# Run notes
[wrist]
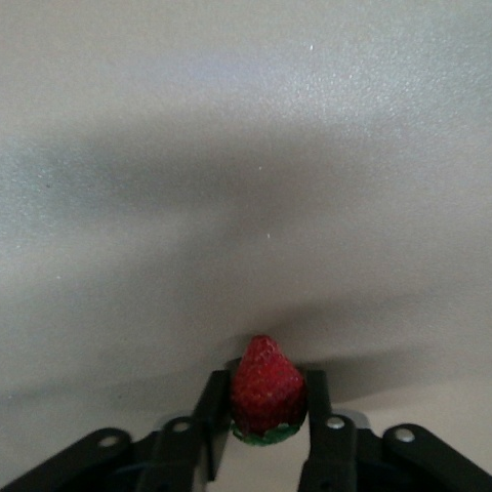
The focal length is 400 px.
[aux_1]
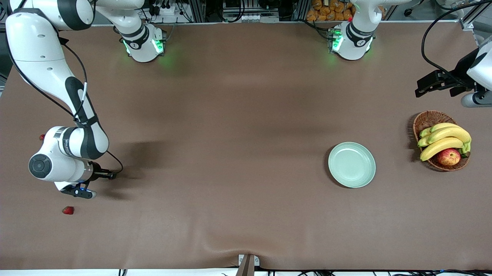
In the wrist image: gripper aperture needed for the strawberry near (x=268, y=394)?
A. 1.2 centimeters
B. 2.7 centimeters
B
